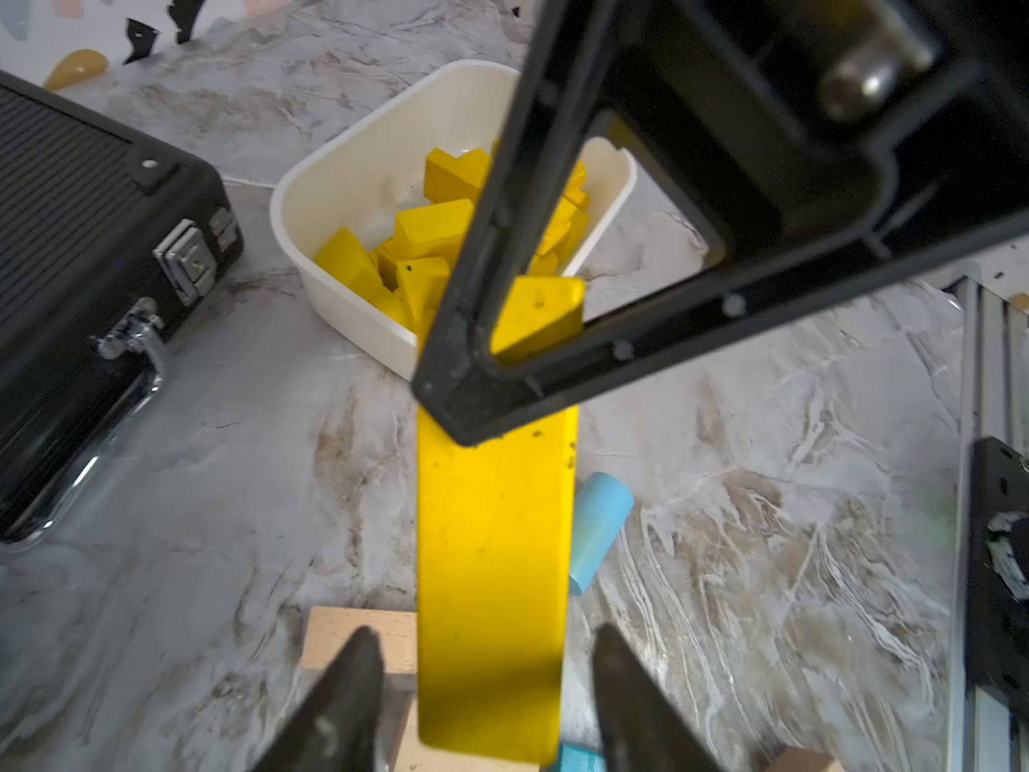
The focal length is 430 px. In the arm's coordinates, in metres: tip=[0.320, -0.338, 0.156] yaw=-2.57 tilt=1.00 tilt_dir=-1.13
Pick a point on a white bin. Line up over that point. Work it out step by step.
White bin: at (346, 180)
Where the gripper would land: (488, 646)
Offset right in the image ≈ -0.075 m
Offset up in the image ≈ 0.250 m
Image right, in the arm's axes = (cos(yaw), sin(yaw)) = (cos(-2.57), sin(-2.57)) = (-0.841, -0.541)
Image up, in the arm's axes = (-sin(yaw), cos(yaw)) = (0.541, -0.841)
Move = offset right × image right + offset up × image up = -0.075 × (-0.841, -0.541) + 0.250 × (0.541, -0.841) = (0.198, -0.170) m
Target = tip + move = (0.320, -0.338) + (0.198, -0.170) = (0.518, -0.508) m
Distance to move = √(0.198² + (-0.170)²) = 0.261 m
Lined up before the move (within 0.02 m)? 0.261 ≥ 0.02, so no
